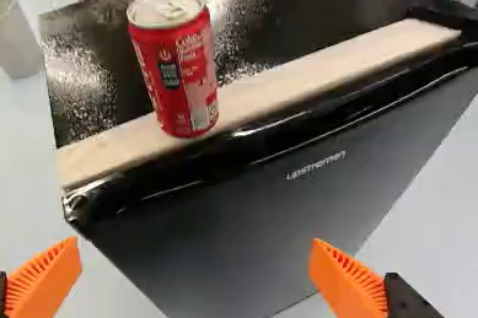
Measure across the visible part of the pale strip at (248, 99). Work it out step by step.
Physical size ≈ 42.6 cm
Edge pixels: (59, 171), (439, 27)
Size in pixels = √((439 - 59)² + (171 - 27)²) = 406 px
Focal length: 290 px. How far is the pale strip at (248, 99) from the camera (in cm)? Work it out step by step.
Distance = focal length × physical size / size in pixels = 290 × 42.6 / 406 = 30.4 cm
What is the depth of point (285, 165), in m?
0.287
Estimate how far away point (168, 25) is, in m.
0.187
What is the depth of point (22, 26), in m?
1.791
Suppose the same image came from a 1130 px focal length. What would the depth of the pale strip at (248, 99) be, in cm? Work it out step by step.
Distance = focal length × physical size / size in pixels = 1130 × 42.6 / 406 = 118.6 cm
